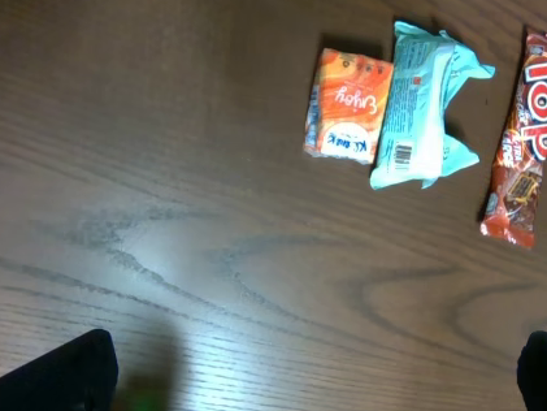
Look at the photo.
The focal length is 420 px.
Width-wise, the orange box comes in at 53 mm.
